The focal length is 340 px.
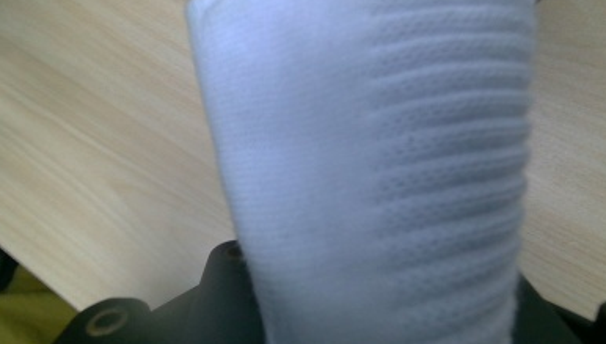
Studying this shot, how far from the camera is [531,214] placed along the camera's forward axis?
136 mm

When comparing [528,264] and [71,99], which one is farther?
[71,99]

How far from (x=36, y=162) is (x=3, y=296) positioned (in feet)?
0.476

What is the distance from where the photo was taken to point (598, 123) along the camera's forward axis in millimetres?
131

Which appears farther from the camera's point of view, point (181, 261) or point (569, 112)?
point (181, 261)

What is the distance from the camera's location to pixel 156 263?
0.176 metres

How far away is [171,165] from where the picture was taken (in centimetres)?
17.5

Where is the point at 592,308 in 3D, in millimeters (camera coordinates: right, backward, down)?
(113, -130, 53)

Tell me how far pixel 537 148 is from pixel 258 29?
0.128 meters

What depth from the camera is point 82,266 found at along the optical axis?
0.187m

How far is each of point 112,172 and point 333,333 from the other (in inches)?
6.55

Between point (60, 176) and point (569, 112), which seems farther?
point (60, 176)

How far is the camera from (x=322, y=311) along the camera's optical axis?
0.060m

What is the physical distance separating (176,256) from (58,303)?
0.157m

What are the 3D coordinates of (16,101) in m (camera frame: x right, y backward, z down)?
(-0.167, -0.201, -0.041)

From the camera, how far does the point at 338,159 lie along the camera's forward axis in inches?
2.30

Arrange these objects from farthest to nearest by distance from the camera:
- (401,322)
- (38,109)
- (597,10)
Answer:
(38,109) → (597,10) → (401,322)

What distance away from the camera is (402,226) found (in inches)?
2.20

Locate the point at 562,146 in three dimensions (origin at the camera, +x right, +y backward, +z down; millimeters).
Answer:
(103, -134, -10)

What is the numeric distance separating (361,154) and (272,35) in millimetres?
26

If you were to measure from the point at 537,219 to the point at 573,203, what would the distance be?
14 millimetres

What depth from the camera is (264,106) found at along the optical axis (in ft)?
0.205

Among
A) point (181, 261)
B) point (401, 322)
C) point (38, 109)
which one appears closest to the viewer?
point (401, 322)
